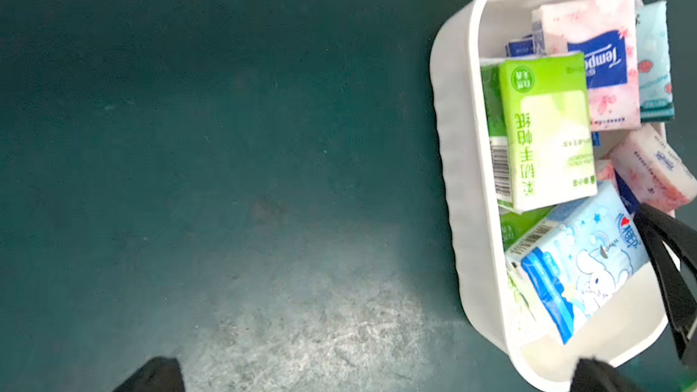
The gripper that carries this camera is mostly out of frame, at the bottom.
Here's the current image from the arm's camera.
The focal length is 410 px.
How far is the green pack at (548, 134) in front of your fingers, counting only the gripper's forward direction? Roughly is fine. Say it as you would aloud.
Answer: thirteen centimetres
Tell me how to nudge the arm so it's aiming right at the green pack at (548, 134). Roughly is fine. Say it as you would aloud.
Answer: right nine centimetres, then up zero centimetres
